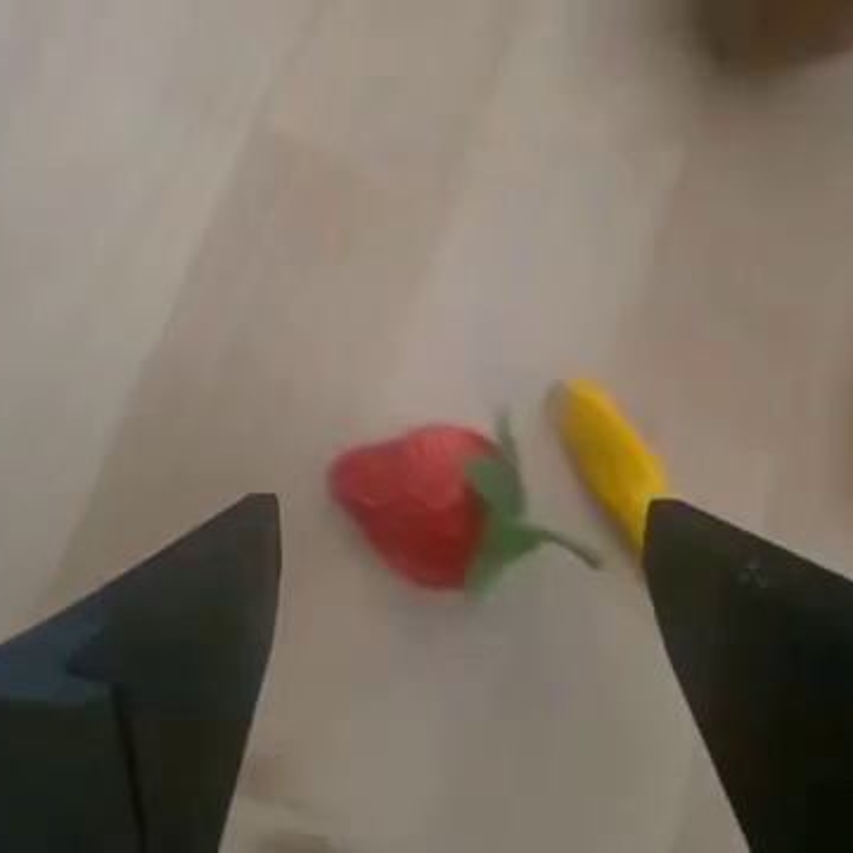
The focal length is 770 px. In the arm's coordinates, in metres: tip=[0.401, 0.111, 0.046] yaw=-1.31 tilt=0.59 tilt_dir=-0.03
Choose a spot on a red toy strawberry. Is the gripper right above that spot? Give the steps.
Red toy strawberry: pixel (427, 486)
Going straight down, the gripper lands at: (397, 558)
Error right in the image: about 0.003 m
Error up in the image: about 0.013 m
Image right, in the arm's axes = (cos(yaw), sin(yaw)) = (cos(-1.31), sin(-1.31)) = (0.258, -0.966)
Image up, in the arm's axes = (-sin(yaw), cos(yaw)) = (0.966, 0.258)
Move = error right * image right + error up * image up = 0.003 * (0.258, -0.966) + 0.013 * (0.966, 0.258) = (0.013, 0.000) m
Goal = tip + move = (0.401, 0.111) + (0.013, 0.000) = (0.414, 0.111) m
Distance to move = sqrt(0.013^2 + 0.000^2) = 0.013 m
Lined up (within 0.02 m)? 0.013 < 0.02, so yes
